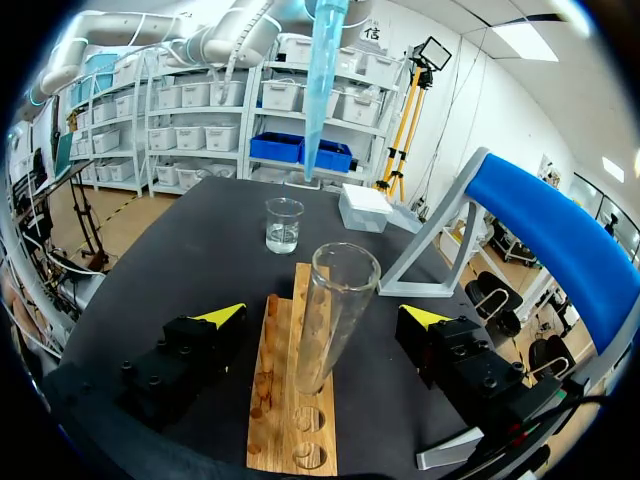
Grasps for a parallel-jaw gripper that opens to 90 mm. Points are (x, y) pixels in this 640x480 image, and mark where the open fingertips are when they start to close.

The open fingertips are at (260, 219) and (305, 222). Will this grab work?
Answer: Yes

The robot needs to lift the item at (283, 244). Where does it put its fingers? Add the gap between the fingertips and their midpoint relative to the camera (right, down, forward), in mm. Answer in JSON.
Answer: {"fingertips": [[258, 218], [307, 224]], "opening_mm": 86, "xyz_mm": [-73, -22, 364]}

